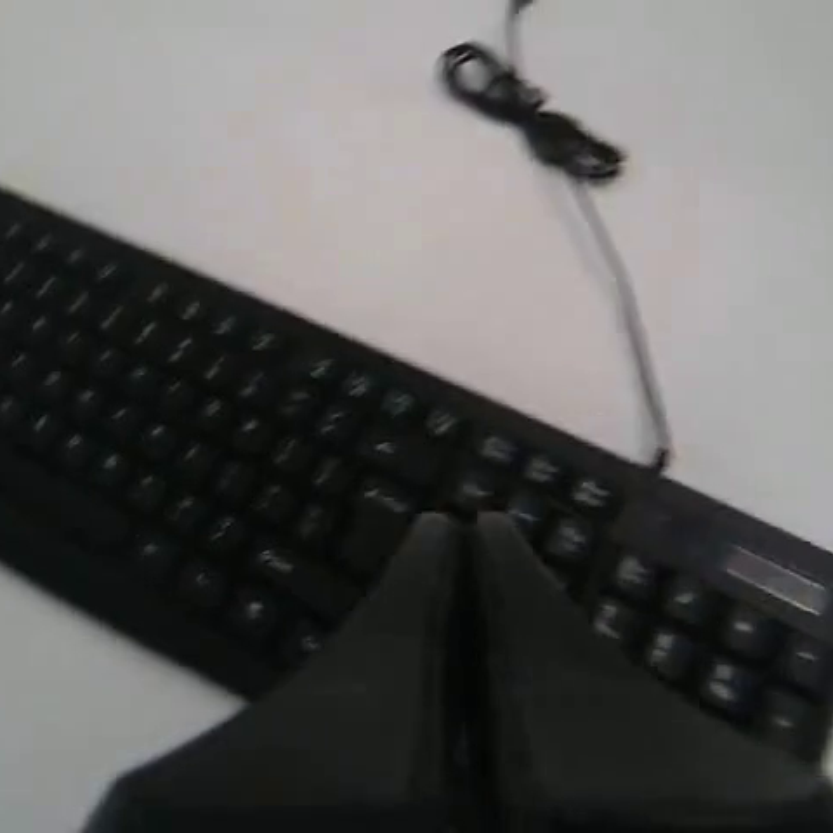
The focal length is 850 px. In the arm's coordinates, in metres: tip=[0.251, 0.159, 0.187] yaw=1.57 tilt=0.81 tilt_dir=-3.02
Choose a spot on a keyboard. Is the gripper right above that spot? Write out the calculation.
Keyboard: pixel (196, 464)
Where the gripper would land: (508, 721)
Error right in the image: about -0.119 m
Error up in the image: about 0.092 m
Image right, in the arm's axes = (cos(yaw), sin(yaw)) = (cos(1.57), sin(1.57)) = (0.001, 1.000)
Image up, in the arm's axes = (-sin(yaw), cos(yaw)) = (-1.000, 0.001)
Move = error right * image right + error up * image up = -0.119 * (0.001, 1.000) + 0.092 * (-1.000, 0.001) = (-0.092, -0.119) m
Target = tip + move = (0.251, 0.159) + (-0.092, -0.119) = (0.159, 0.040) m
Length of the move = sqrt((-0.092)^2 + (-0.119)^2) = 0.150 m
Lined up (within 0.02 m)? 0.150 >= 0.02, so no
